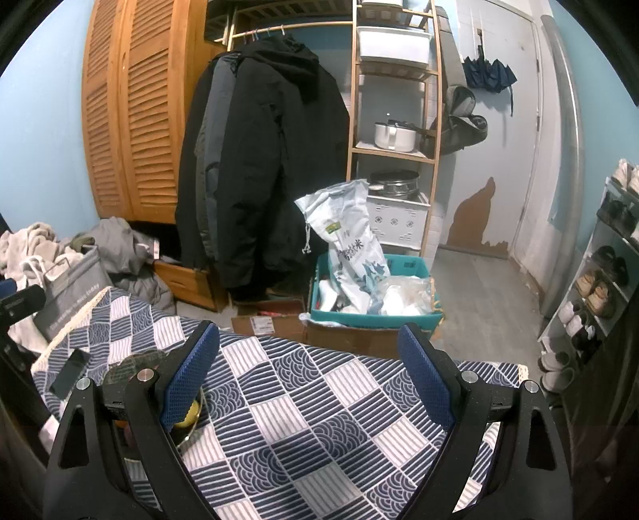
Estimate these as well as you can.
Question: How far away does the blue-and-white patterned tablecloth seen at <319, 400> sit from the point where this was shot (inches)? Round it.
Answer: about 15 in

Question: Which is closer to where the photo was taken from, the teal plastic crate seen at <374, 320> or the spot at pixel <434, 235>?
Answer: the teal plastic crate seen at <374, 320>

Question: Are the camera and the spot at pixel <516, 199> separated by more than 80 in? (Y/N)
Answer: N

